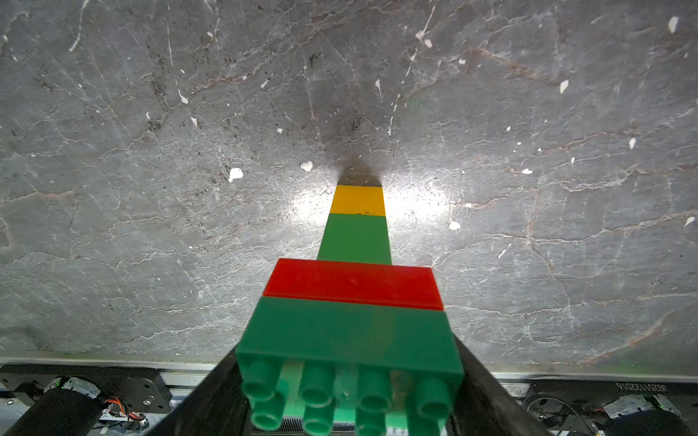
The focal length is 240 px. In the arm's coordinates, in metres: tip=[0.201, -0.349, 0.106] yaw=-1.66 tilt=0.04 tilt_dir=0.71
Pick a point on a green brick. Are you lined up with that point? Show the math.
Green brick: pixel (354, 238)
Going straight down, the gripper lands at: (348, 347)
Gap right in the picture ≈ 0.002 m
Gap up in the picture ≈ 0.024 m
Picture right, in the arm's axes = (cos(yaw), sin(yaw)) = (cos(-1.66), sin(-1.66)) = (-0.089, -0.996)
Picture up, in the arm's axes = (-sin(yaw), cos(yaw)) = (0.996, -0.089)
Move = gap right × picture right + gap up × picture up = 0.002 × (-0.089, -0.996) + 0.024 × (0.996, -0.089) = (0.024, -0.004) m
Target = tip + move = (0.201, -0.349) + (0.024, -0.004) = (0.225, -0.353) m
Distance to move = √(0.024² + (-0.004)²) = 0.024 m
Lined up (within 0.02 m)? 0.024 ≥ 0.02, so no
